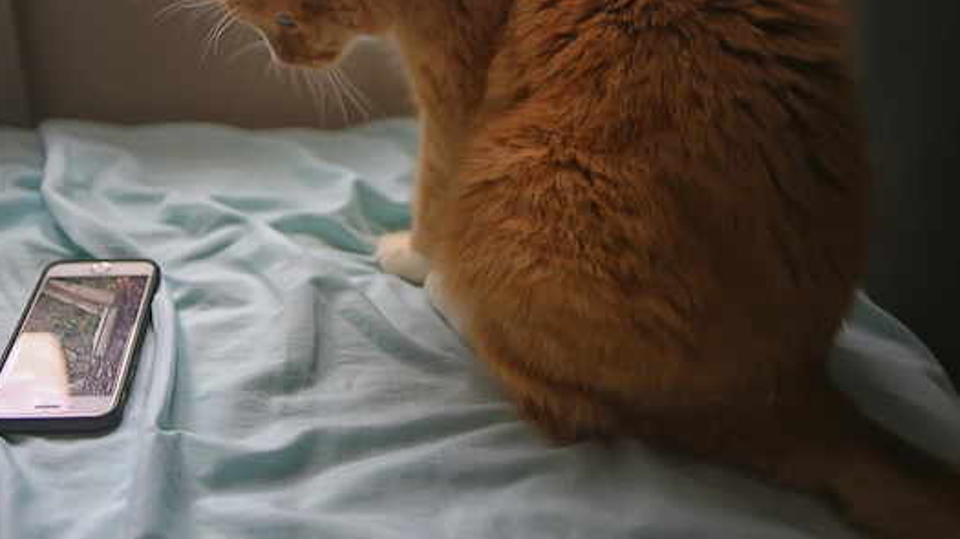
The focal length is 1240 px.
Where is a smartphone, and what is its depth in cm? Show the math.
Pixel: (72, 349)
Edge pixels: (13, 432), (138, 260)
Size in pixels = sqrt((138 - 13)^2 + (432 - 260)^2) = 213 px
Real size ≈ 11.5 cm
Distance = focal length * real size / size in pixels = 1240 * 11.5 / 213 = 66.9 cm
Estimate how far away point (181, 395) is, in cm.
65.1
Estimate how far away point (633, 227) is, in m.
0.583
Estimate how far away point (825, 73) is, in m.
0.601
